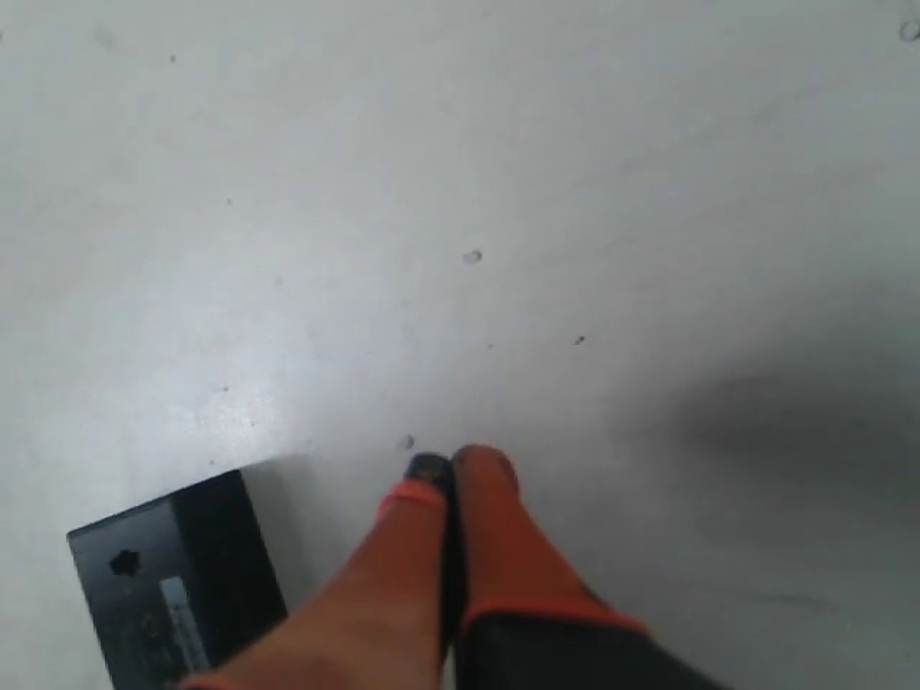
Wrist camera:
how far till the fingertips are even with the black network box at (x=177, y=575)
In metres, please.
0.048 m.
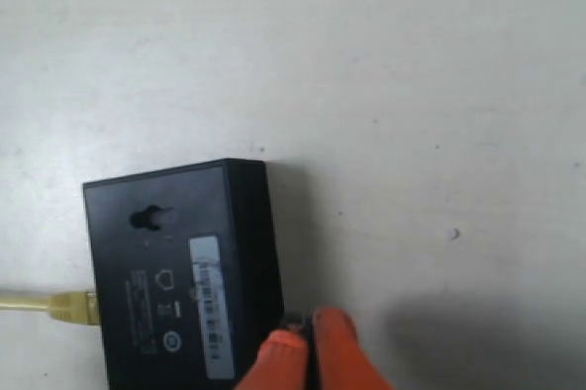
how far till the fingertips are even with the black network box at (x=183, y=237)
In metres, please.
0.026 m.
